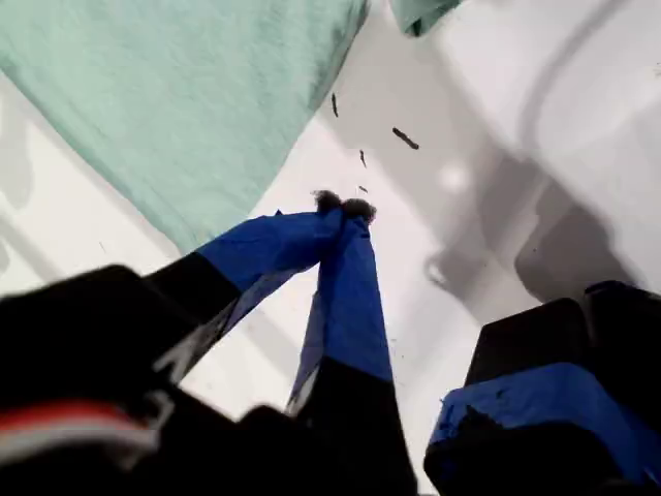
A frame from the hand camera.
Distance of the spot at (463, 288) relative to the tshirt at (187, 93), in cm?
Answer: 17.9 cm
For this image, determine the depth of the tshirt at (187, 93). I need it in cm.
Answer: 27.6 cm
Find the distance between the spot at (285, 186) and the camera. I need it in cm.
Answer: 27.4 cm
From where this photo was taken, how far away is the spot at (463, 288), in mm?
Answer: 255 mm
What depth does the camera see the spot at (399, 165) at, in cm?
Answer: 24.0 cm
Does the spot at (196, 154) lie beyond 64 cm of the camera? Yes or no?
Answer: No
